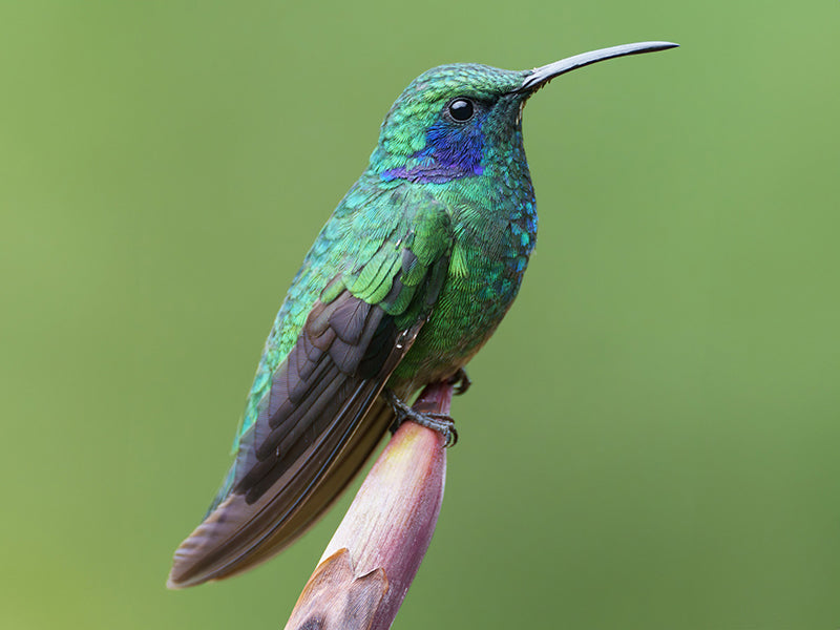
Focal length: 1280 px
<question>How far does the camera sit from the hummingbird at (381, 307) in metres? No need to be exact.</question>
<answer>about 0.16 m</answer>
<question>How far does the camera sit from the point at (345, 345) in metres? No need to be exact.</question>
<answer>about 0.16 m</answer>
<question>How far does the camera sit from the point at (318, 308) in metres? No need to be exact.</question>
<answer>about 0.16 m</answer>
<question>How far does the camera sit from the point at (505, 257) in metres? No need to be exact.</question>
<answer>about 0.16 m</answer>
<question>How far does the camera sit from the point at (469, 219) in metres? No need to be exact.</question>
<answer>about 0.16 m</answer>
